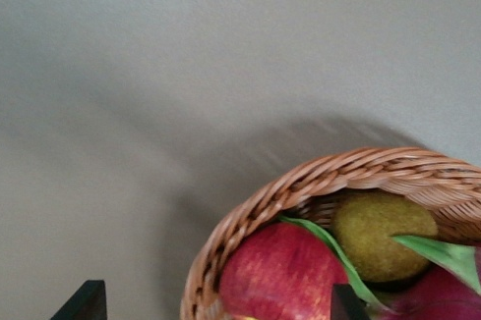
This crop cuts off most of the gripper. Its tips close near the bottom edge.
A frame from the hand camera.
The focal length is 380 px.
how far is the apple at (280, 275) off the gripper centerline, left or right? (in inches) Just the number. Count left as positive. -1.2
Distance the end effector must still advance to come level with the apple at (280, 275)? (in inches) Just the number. 1.4
